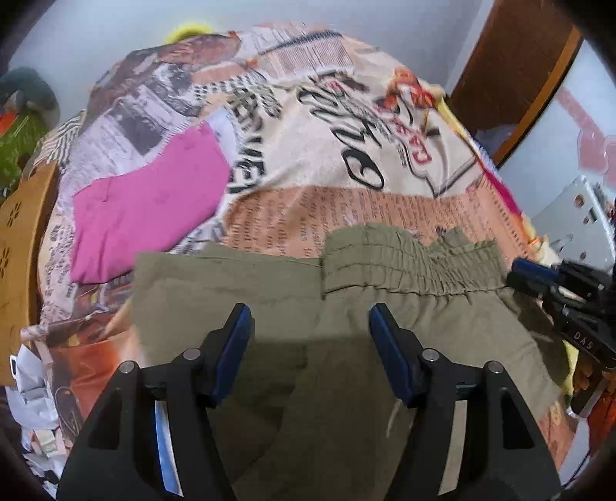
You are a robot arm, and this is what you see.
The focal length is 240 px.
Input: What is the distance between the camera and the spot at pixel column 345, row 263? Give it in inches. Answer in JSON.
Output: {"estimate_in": 5.3}
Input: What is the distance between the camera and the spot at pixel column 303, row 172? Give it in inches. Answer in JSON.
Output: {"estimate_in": 8.6}
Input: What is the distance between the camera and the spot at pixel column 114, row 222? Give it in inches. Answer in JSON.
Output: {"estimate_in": 8.7}
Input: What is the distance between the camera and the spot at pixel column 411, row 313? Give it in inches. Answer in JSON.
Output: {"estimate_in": 4.9}
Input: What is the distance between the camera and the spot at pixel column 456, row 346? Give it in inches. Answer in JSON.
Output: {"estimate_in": 4.3}
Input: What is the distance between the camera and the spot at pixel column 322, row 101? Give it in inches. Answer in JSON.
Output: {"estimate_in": 11.0}
